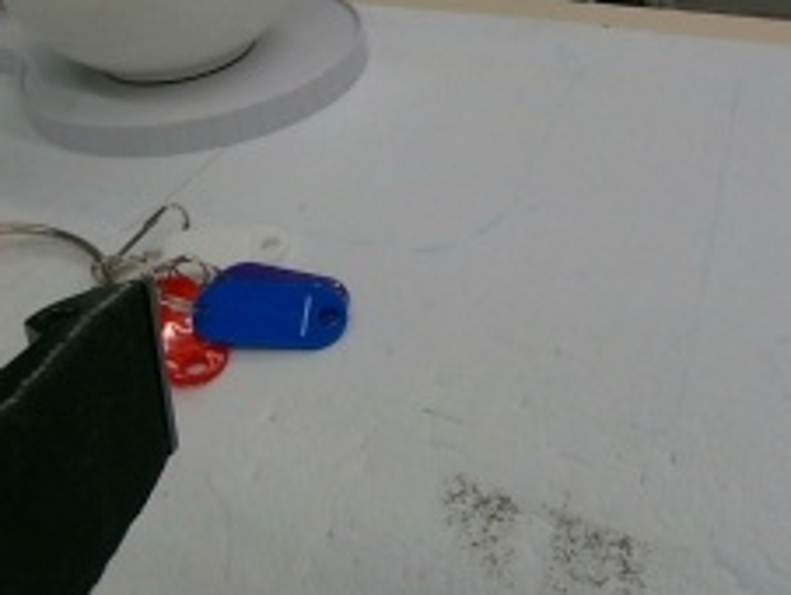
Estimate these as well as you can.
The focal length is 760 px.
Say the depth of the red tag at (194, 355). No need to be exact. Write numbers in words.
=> twenty-three centimetres
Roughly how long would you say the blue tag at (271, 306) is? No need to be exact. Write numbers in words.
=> five centimetres
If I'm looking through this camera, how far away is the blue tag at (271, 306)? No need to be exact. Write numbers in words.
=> twenty-three centimetres
